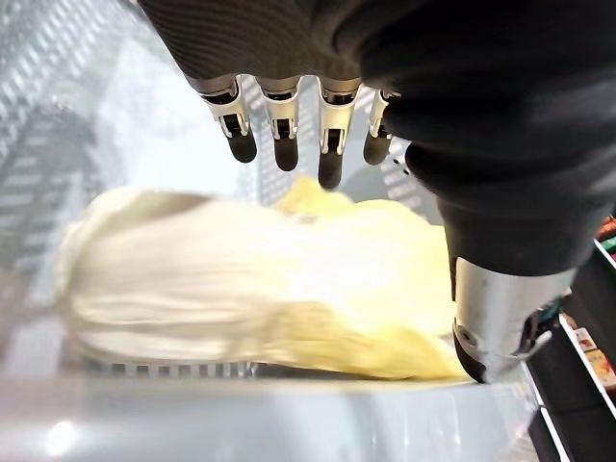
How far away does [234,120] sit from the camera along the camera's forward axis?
144mm

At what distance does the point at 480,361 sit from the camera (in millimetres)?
105

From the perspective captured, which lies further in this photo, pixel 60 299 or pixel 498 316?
pixel 60 299

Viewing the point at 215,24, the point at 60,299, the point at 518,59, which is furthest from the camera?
the point at 60,299

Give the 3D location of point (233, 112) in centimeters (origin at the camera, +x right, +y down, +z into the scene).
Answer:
(-3.9, -6.0, 13.8)

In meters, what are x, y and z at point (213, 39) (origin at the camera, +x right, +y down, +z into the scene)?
(-0.026, -0.050, 0.073)

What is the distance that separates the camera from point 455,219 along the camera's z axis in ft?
0.244

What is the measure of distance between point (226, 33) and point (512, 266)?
0.298 feet

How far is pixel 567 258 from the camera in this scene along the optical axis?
0.225ft

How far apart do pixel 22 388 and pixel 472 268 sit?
0.653ft

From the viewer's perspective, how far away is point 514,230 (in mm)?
67

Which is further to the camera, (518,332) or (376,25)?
(518,332)

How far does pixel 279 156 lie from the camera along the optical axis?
0.568 ft

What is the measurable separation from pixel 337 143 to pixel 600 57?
130mm

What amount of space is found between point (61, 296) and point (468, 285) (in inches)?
8.07

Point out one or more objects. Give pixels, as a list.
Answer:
- cabbage (260, 280)

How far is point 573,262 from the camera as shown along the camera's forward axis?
0.229 ft

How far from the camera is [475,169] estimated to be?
60 millimetres
